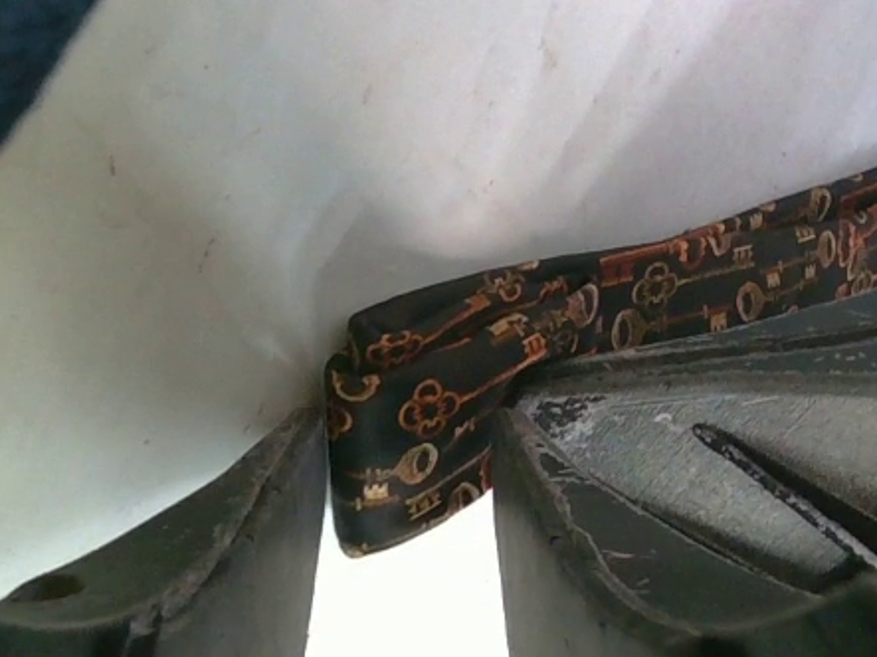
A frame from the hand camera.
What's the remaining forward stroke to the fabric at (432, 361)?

0.3 inches

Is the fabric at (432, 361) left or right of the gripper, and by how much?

right by 0.3 inches

